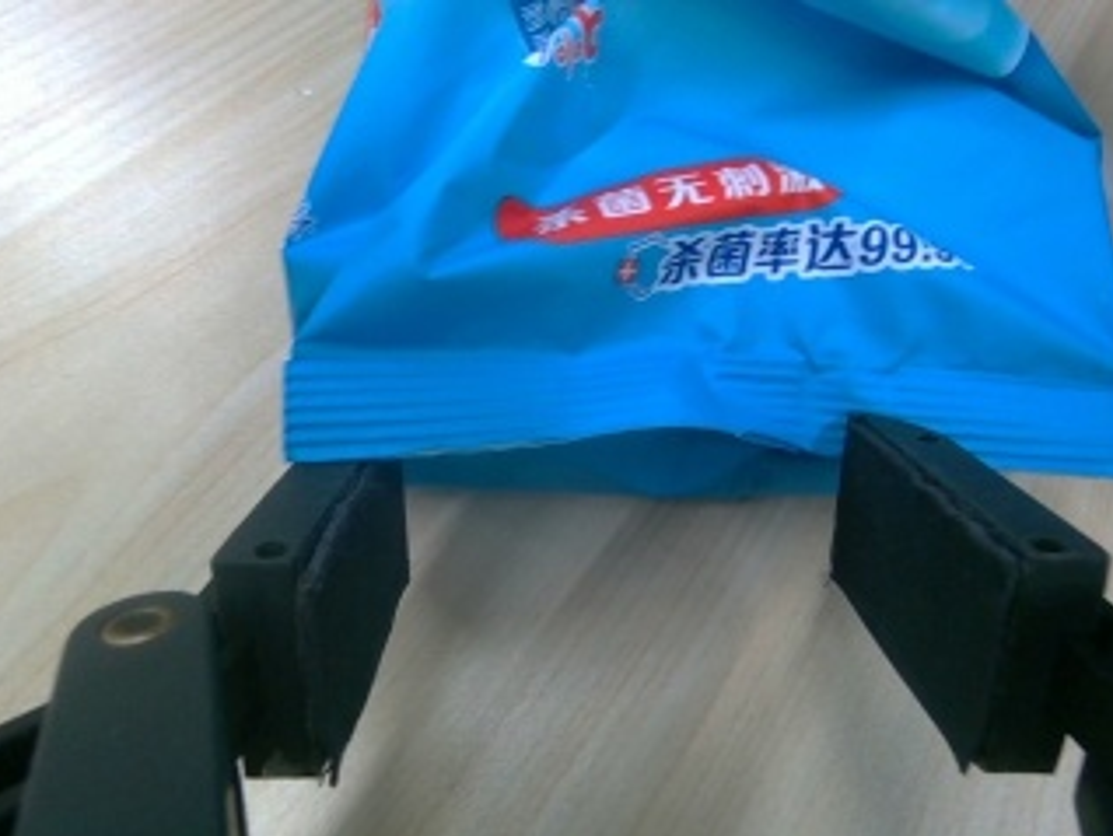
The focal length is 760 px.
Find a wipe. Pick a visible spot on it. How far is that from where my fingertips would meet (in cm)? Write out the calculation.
Where the fingertips would meet: pixel (614, 470), depth ~ 11.4 cm
Wipe: pixel (691, 225), depth ~ 9.0 cm
Ahead = object depth - fingertip depth = 9.0 - 11.4 = -2.4 cm
Right of the fingertips ~ 0.7 cm
Down from the fingertips ~ -3.1 cm
Distance = sqrt(ahead**2 + right**2 + down**2) = sqrt((-2.4)**2 + 0.7**2 + (-3.1)**2) = 4.0 cm
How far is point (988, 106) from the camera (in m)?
0.100
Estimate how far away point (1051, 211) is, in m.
0.095
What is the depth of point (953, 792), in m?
0.108
